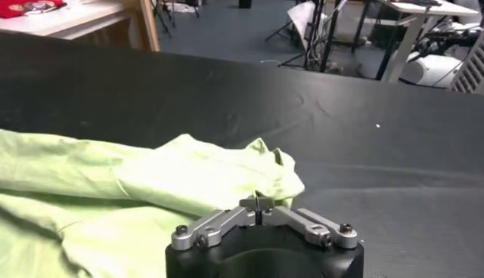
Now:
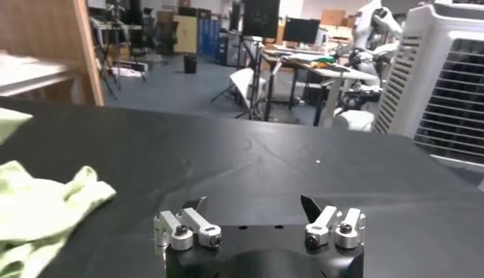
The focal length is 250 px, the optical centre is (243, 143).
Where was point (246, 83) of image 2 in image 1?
[305, 21]
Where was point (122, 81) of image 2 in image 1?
[176, 17]
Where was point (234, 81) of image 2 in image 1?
[292, 17]
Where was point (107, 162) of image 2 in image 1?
[157, 112]
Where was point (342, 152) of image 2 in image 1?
[408, 115]
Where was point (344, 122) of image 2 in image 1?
[419, 69]
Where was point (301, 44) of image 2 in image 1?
out of view
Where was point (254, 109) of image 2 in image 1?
[311, 52]
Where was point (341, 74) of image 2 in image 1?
[427, 9]
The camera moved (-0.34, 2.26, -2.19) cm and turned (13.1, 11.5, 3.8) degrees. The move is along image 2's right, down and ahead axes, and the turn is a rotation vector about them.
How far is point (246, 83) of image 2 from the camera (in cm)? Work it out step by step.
In image 1: (305, 21)
Lens distortion: small
With the camera's turn undone = (305, 21) rotated by (-13.1, -11.5, -3.8) degrees = (245, 86)
Parallax in y = 86 - 83 = 3 px, too small to triangulate
Depth by eye ≈ 331.4 cm
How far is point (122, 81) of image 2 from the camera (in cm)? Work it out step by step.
In image 1: (176, 17)
Lens distortion: small
With the camera's turn undone = (176, 17) rotated by (-13.1, -11.5, -3.8) degrees = (120, 82)
Parallax in x = 120 - 122 = -2 px, too small to triangulate
Depth by eye ≈ 397.8 cm
